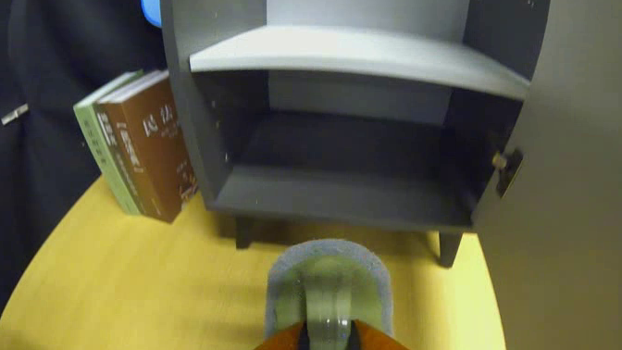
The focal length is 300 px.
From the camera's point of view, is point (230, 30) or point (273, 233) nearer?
point (230, 30)

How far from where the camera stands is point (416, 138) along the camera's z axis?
1.656 feet

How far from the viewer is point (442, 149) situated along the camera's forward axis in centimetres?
47.7

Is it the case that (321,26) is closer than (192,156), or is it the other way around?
(192,156)

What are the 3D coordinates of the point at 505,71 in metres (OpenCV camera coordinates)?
(0.215, -0.140, 0.273)

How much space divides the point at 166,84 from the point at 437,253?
0.52m

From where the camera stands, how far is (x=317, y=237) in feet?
1.49

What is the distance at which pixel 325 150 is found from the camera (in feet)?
1.54

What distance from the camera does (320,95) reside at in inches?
22.72

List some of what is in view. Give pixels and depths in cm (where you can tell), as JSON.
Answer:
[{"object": "yellow wooden table", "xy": [137, 318], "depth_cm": 33.0}, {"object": "pale shelf", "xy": [359, 55], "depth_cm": 25.8}, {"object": "small latch", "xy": [505, 169], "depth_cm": 26.9}, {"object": "grey cabinet", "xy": [211, 133], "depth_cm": 34.4}, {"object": "clear glass jar", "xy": [329, 300]}]

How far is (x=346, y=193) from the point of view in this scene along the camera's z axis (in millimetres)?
380

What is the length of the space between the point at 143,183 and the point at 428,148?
473 mm

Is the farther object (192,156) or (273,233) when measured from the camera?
(273,233)

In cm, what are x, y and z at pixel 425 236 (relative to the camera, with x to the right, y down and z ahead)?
(18.2, 11.1, 45.0)

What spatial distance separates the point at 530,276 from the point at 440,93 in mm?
430

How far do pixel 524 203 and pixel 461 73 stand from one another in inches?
5.88

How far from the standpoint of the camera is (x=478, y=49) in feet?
1.23

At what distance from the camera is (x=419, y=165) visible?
0.44m
